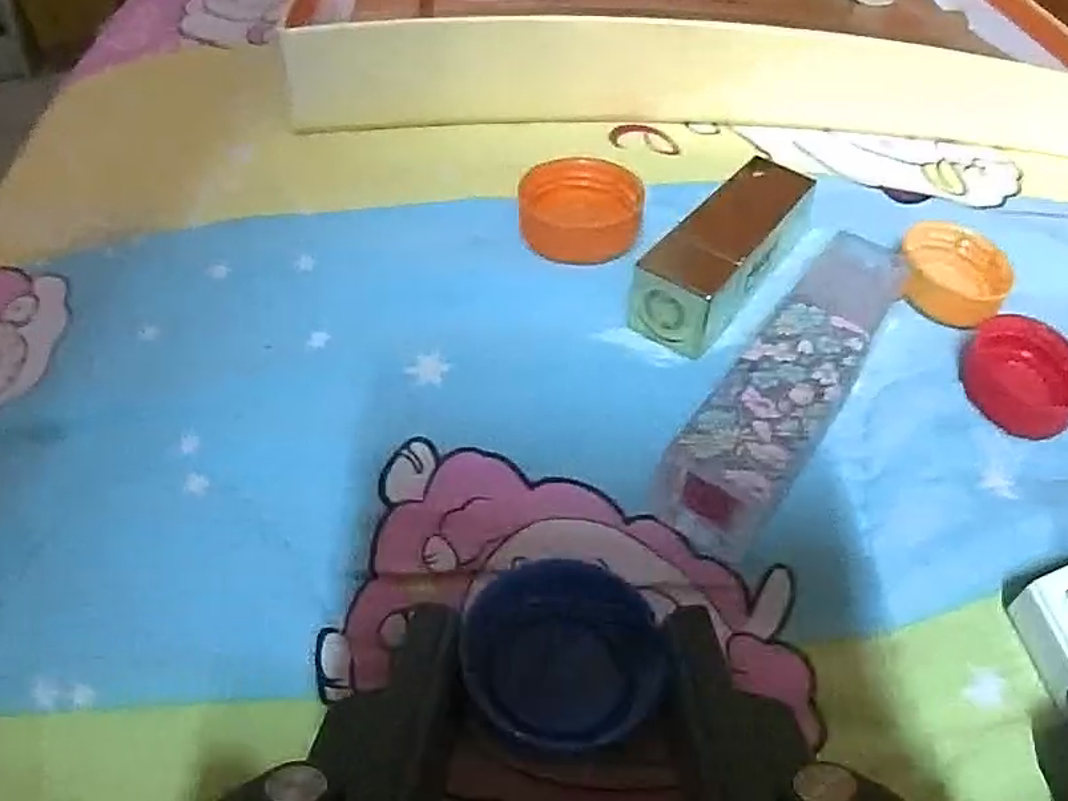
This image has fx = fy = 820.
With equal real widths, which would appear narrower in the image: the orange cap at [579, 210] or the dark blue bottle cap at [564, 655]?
the orange cap
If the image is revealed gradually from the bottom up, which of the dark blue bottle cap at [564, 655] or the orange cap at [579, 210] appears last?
the orange cap
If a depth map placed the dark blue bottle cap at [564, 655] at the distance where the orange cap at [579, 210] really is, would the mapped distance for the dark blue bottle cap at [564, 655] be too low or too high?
too high
